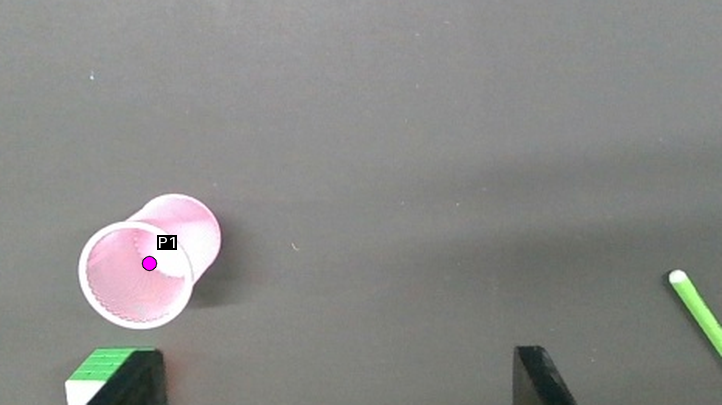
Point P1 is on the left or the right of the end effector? left
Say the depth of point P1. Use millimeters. about 558 millimeters
